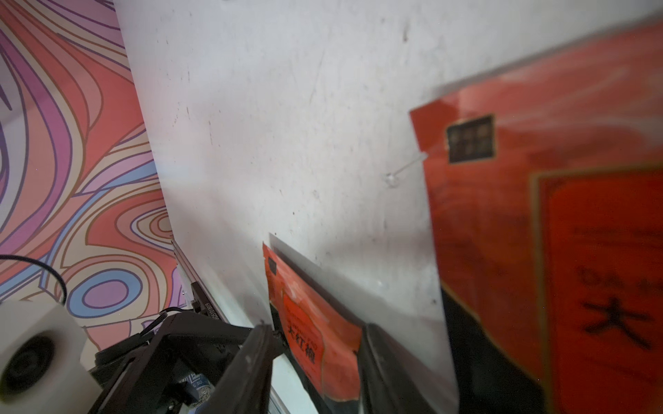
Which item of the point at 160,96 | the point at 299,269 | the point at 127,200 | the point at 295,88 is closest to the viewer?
the point at 295,88

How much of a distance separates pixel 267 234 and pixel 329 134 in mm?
83

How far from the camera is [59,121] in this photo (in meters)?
0.417

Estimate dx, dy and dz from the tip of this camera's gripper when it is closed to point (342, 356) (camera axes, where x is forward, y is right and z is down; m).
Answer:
(0.004, 0.009, 0.009)

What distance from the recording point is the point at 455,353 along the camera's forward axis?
6.7 cm

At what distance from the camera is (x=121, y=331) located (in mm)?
540

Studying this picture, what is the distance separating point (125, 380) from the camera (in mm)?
137

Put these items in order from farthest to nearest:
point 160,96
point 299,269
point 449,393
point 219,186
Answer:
point 160,96, point 219,186, point 299,269, point 449,393

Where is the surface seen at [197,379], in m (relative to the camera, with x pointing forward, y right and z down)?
(0.182, -0.096, 0.127)

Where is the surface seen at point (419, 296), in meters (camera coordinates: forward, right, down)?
(0.075, 0.032, 0.027)

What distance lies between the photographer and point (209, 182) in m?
0.217

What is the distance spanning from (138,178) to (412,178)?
61.0cm

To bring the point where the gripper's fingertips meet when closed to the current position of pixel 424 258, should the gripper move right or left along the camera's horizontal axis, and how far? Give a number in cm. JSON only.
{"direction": "right", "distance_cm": 3.1}

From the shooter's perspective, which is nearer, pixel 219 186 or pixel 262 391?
pixel 262 391

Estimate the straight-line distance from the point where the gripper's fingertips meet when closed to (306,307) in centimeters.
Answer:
2.1

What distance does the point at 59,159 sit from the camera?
0.426m

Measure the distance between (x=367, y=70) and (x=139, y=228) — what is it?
62.5 centimetres

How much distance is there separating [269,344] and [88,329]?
66.5cm

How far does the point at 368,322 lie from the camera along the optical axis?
0.317ft

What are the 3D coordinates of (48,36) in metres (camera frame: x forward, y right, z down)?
(0.391, -0.458, -0.269)

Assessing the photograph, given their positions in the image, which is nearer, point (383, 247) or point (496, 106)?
point (496, 106)

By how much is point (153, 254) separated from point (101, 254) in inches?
3.61

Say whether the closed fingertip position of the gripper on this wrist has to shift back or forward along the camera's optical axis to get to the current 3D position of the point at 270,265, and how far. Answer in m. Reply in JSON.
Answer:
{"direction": "forward", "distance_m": 0.044}

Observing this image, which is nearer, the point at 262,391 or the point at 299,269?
the point at 262,391

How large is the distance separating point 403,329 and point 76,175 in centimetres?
62.3

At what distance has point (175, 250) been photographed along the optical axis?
53.9cm

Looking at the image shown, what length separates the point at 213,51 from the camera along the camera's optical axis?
0.484 ft
